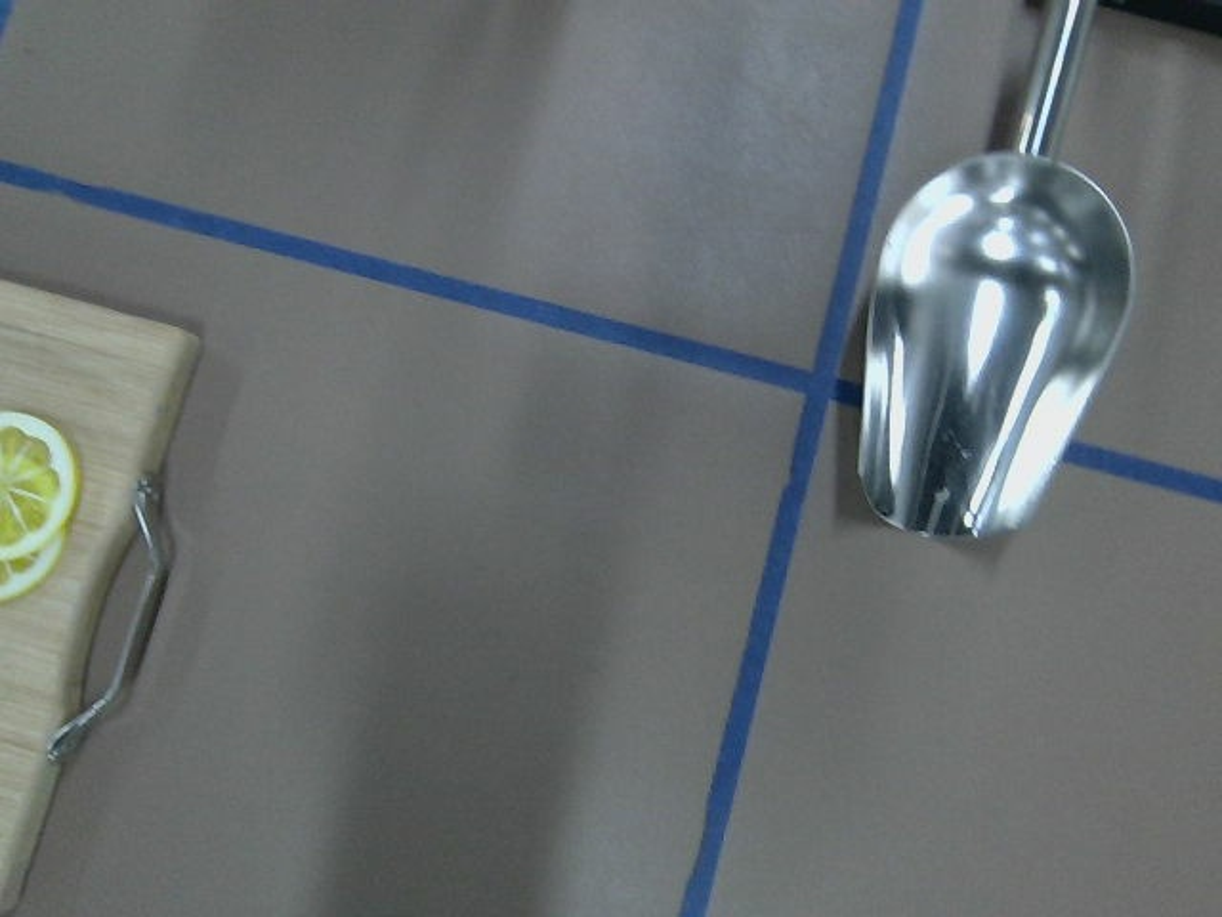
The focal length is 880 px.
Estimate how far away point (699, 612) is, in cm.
36.5
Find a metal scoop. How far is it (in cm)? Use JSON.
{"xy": [1003, 285], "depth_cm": 34.4}
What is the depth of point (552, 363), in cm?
37.9
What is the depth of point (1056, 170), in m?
0.33
